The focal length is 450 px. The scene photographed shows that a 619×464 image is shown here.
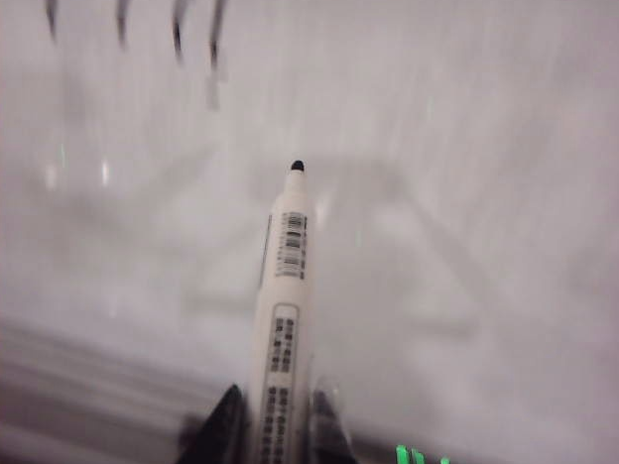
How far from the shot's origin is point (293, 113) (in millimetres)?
222

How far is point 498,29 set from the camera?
0.186 meters

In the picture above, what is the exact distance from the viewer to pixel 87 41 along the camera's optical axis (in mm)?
221

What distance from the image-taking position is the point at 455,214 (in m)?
0.236

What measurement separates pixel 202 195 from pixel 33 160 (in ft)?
0.339

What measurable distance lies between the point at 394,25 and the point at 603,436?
1.023 ft

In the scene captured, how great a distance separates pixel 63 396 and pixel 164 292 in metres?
0.155

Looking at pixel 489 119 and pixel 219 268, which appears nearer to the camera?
pixel 489 119

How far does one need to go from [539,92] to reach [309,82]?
102 mm

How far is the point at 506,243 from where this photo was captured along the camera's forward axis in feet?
0.788

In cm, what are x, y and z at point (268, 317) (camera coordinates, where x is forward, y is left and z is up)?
(11.0, 1.0, -2.1)

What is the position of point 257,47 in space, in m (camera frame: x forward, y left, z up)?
(0.208, 0.024, 0.085)

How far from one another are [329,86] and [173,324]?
0.209 meters

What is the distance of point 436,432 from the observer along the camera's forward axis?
0.347 m

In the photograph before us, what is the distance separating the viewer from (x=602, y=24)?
0.178 metres

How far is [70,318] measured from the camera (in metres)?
0.346

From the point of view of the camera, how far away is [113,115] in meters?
0.241

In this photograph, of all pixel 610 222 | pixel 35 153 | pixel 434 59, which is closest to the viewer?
pixel 434 59

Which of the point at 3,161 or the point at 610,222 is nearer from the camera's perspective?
the point at 610,222

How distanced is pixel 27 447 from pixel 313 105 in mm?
332

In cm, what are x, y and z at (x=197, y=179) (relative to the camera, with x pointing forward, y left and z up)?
(25.3, 6.3, 2.9)

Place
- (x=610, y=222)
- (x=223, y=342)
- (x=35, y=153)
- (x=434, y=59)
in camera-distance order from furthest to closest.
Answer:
(x=223, y=342)
(x=35, y=153)
(x=610, y=222)
(x=434, y=59)

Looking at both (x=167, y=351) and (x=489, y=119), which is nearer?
(x=489, y=119)
